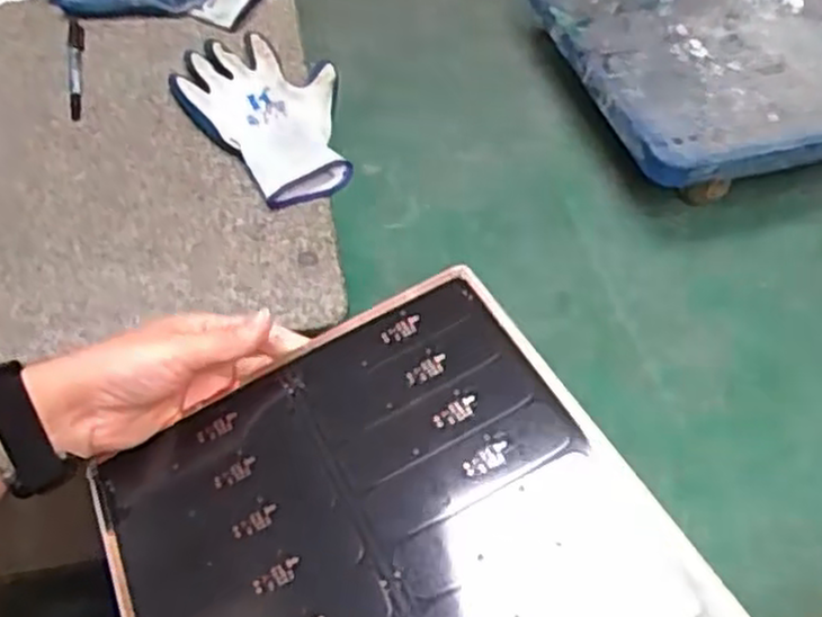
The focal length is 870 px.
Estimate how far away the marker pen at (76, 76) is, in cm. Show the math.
Edges: (76, 19), (76, 121)
Physical size across the line of sight ≈ 9.8 cm
Apparent size = 121 - 19 = 102 px
Depth = focal length · physical size / apparent size = 870 · 9.8 / 102 = 83.6 cm
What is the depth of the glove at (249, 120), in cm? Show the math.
Edges: (209, 40), (342, 186)
Physical size across the line of sight ≈ 17.9 cm
Apparent size = √((342 - 209)² + (186 - 40)²) = 197 px
Depth = focal length · physical size / apparent size = 870 · 17.9 / 197 = 79.1 cm
